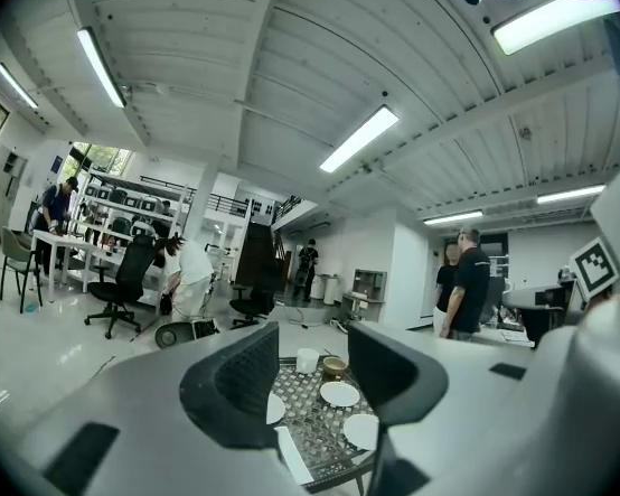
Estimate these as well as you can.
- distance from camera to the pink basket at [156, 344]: no pink basket in this image
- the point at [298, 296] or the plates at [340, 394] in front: the plates at [340, 394]
